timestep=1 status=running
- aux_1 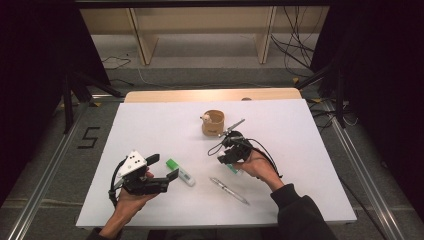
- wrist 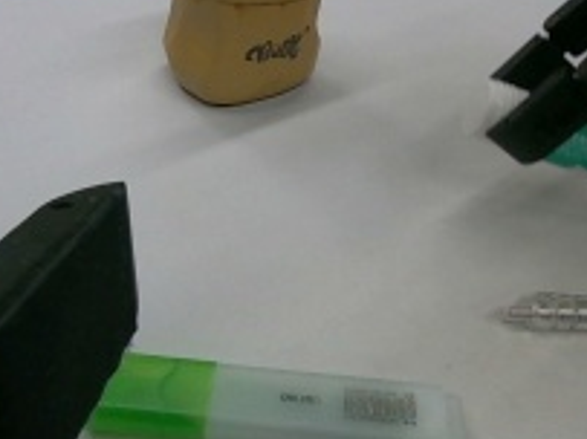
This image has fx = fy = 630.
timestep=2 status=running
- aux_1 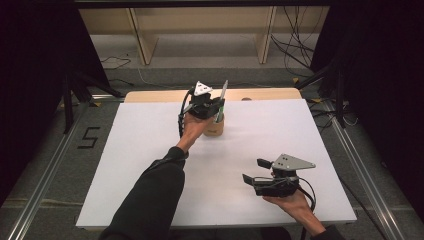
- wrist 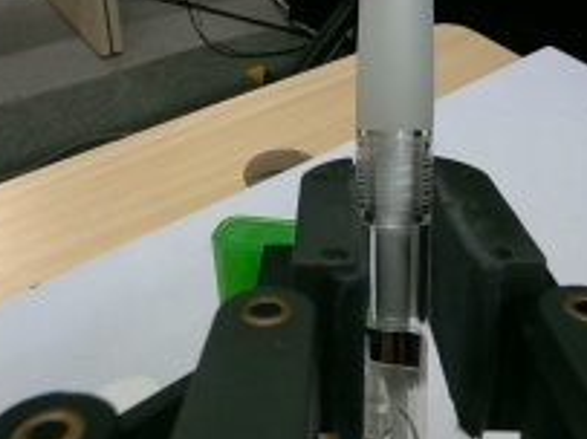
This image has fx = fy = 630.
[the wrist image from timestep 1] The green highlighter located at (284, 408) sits 200 mm from the camera.
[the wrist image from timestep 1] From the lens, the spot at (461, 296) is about 255 mm away.
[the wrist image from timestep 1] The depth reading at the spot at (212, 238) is 267 mm.
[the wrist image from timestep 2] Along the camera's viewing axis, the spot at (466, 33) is 518 mm out.
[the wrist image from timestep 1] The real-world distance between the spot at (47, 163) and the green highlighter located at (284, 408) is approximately 165 mm.
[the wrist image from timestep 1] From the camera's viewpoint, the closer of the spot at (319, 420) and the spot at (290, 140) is the spot at (319, 420).
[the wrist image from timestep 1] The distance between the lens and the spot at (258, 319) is 240 mm.
